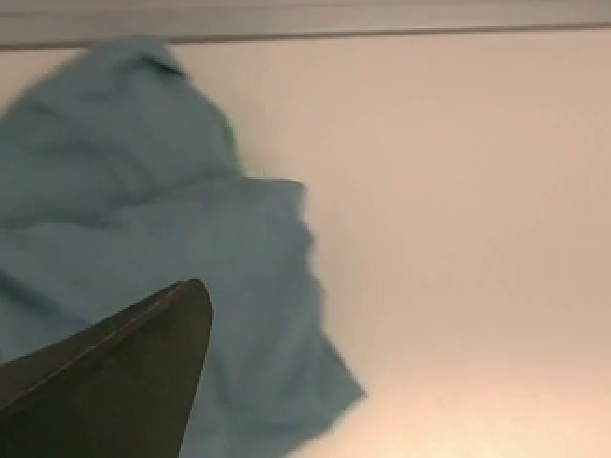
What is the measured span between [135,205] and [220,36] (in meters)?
0.158

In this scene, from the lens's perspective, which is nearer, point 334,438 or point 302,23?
point 334,438

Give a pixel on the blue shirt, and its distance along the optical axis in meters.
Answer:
[69,239], 0.414 meters

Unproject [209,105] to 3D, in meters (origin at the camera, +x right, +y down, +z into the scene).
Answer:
(-0.058, -0.077, 0.465)

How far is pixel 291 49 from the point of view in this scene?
20.56 inches

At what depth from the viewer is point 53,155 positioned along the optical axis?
411mm

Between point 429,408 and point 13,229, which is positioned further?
point 429,408

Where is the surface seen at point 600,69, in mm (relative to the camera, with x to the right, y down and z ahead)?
(224, -122, 528)

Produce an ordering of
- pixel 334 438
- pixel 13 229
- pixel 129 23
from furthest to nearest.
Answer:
pixel 129 23, pixel 334 438, pixel 13 229

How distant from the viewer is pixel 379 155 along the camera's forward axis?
19.98 inches

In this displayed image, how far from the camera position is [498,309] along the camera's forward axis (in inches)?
19.17

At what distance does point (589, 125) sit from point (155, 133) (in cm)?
30.6

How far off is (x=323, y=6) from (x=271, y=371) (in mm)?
266

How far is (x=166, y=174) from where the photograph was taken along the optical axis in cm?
43.7

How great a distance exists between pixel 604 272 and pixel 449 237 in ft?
0.377

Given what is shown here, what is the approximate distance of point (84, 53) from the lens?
0.475 meters

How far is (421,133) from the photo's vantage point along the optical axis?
51.2 cm

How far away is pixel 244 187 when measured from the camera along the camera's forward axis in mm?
421
